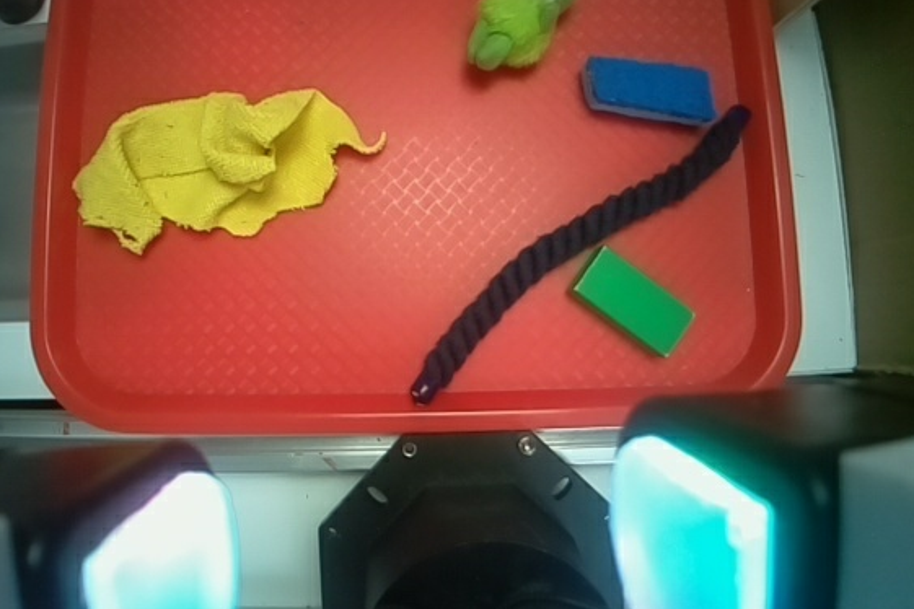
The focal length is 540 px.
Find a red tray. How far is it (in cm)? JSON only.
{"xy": [308, 321], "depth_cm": 28.6}
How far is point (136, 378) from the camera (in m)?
0.28
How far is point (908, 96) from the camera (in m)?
0.26
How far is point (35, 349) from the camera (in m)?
0.27
